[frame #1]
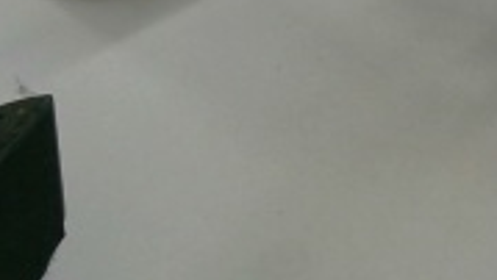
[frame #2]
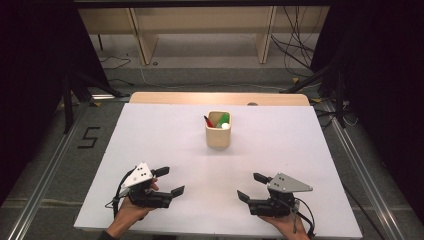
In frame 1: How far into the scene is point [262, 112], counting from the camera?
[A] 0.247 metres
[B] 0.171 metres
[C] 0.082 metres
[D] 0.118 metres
A
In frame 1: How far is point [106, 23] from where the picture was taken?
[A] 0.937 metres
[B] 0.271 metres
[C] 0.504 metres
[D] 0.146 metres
B
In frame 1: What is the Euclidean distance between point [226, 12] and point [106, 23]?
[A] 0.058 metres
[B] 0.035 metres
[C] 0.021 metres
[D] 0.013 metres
A
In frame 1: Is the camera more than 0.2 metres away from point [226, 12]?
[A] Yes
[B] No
A
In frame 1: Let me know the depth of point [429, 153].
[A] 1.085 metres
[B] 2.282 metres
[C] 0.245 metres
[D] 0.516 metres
C
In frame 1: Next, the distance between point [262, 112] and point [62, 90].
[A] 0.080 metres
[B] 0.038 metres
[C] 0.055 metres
A
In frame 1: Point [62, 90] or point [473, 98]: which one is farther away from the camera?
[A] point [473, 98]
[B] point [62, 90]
A
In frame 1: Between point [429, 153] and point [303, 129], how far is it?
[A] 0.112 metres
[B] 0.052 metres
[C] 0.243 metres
B
